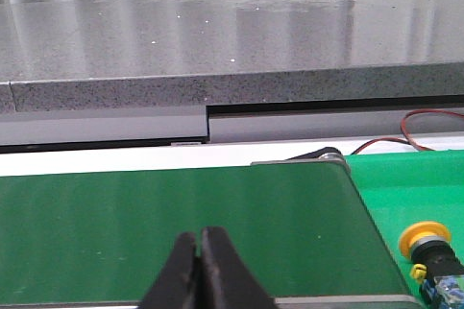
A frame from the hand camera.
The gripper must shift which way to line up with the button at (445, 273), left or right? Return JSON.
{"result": "right"}
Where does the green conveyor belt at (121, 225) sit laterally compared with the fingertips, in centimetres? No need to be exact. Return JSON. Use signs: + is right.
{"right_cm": -6}
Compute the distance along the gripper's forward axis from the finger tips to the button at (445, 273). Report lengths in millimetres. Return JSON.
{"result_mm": 174}
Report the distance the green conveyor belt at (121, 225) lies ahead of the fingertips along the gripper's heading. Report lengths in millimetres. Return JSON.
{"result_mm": 191}
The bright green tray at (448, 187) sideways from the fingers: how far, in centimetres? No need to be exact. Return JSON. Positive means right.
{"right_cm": 24}
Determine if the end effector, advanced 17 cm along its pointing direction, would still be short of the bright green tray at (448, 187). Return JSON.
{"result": true}
